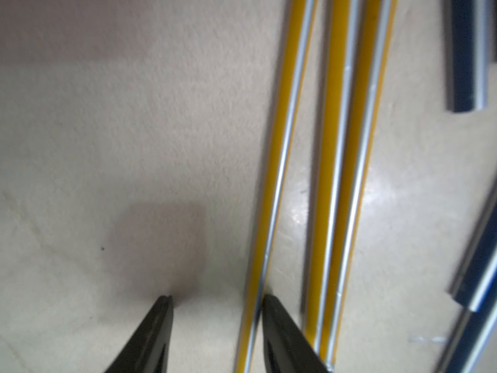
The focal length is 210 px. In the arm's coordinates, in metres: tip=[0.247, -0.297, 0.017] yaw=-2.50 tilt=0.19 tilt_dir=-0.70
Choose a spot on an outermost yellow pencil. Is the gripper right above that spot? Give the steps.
Outermost yellow pencil: pixel (274, 166)
Where the gripper would land: (222, 307)
Gap right in the picture ≈ 0.018 m
Gap up in the picture ≈ 0.061 m
Picture right, in the arm's axes = (cos(yaw), sin(yaw)) = (cos(-2.50), sin(-2.50)) = (-0.801, -0.598)
Picture up, in the arm's axes = (-sin(yaw), cos(yaw)) = (0.598, -0.801)
Move = gap right · picture right + gap up · picture up = 0.018 · (-0.801, -0.598) + 0.061 · (0.598, -0.801) = (0.022, -0.060) m
New position = tip + move = (0.247, -0.297) + (0.022, -0.060) = (0.269, -0.357) m
Distance to move = √(0.022² + (-0.060)²) = 0.064 m
Lined up (within 0.02 m)? 0.064 ≥ 0.02, so no
